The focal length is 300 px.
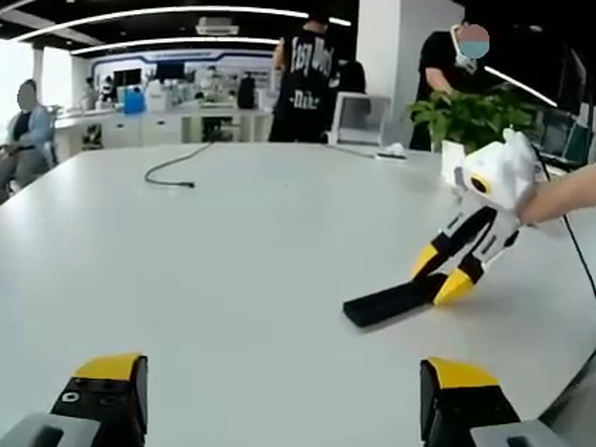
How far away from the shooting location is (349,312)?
0.29 m

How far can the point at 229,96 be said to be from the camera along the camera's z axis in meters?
4.33

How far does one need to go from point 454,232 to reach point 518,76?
5458mm

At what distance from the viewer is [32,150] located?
1.52 metres

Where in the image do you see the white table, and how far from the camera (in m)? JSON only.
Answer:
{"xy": [187, 271], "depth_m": 0.338}

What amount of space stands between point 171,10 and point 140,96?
249.7cm

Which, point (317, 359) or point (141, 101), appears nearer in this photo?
point (317, 359)

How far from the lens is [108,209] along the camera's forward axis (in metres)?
0.47

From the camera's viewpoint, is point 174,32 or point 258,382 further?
point 174,32

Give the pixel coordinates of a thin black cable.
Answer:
[189, 184]

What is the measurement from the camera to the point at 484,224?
1.003 feet

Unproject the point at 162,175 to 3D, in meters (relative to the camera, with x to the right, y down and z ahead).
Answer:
(-0.326, -0.113, 0.672)

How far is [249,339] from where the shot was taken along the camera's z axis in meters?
0.25

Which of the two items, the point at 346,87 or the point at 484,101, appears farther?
the point at 346,87

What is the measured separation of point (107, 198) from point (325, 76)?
5.671ft

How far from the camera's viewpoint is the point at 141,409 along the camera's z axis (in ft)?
0.25

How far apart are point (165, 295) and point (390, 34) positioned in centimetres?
347.7

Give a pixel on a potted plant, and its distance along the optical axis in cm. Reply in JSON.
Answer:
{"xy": [478, 121], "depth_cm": 62.9}

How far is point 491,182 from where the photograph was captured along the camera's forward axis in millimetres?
254

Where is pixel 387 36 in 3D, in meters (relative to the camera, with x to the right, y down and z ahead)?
(1.034, -2.092, 2.821)
